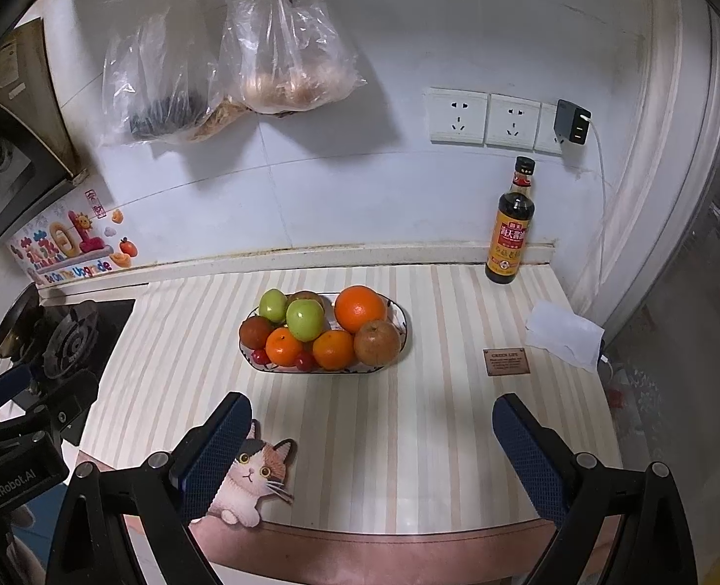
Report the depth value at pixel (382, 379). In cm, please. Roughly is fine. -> 43
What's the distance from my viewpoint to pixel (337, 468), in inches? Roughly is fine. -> 14
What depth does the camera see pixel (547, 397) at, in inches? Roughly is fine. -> 15
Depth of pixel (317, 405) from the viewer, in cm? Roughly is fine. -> 41
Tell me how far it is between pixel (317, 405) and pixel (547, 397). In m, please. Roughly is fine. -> 0.35
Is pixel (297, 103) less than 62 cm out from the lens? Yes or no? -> Yes.
